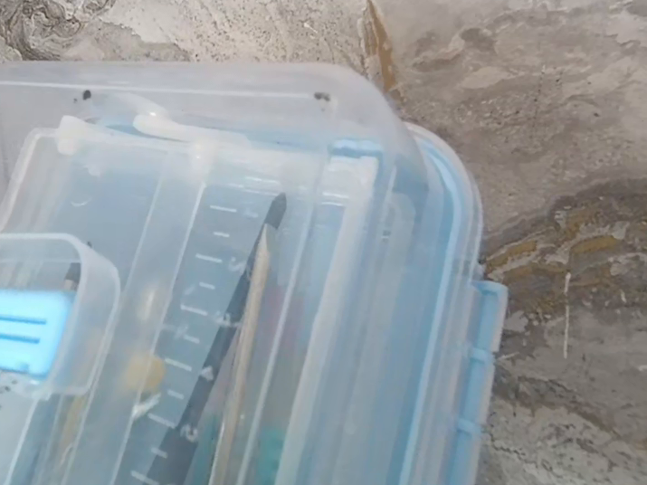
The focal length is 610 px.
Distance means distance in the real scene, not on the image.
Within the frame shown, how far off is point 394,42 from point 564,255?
4.35 inches

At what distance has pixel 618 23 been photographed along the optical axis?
23.9 cm

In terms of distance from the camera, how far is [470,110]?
9.82 inches

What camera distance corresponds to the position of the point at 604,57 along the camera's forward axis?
0.238 meters

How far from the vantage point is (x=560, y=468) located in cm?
20.6

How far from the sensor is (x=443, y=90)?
256 mm

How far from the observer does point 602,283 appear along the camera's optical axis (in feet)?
0.712

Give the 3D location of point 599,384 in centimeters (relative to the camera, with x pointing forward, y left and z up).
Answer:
(20.9, -8.2, -4.0)

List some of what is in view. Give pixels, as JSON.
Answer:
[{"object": "pencil", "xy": [243, 355]}]

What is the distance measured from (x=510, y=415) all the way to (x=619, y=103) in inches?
4.29

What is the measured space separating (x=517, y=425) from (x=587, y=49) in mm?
130

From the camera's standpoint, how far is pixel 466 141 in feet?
0.808

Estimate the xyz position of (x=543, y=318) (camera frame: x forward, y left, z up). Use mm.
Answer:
(220, -70, -22)

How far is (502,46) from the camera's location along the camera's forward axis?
0.252 m

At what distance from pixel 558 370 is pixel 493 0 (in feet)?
0.460
